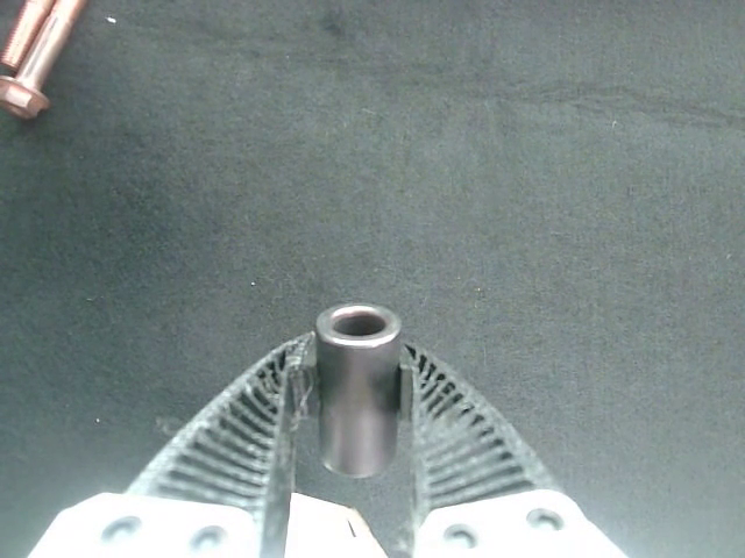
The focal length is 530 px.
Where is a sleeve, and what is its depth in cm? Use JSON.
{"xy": [357, 407], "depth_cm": 12.1}
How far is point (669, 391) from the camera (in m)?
0.26
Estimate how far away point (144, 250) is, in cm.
23.7
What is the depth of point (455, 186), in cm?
26.1
